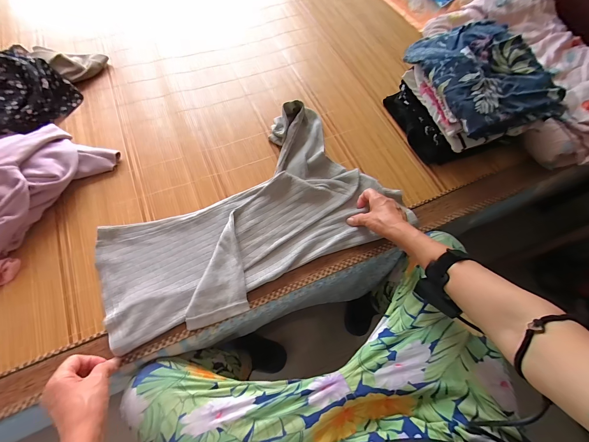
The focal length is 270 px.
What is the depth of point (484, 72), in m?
0.523
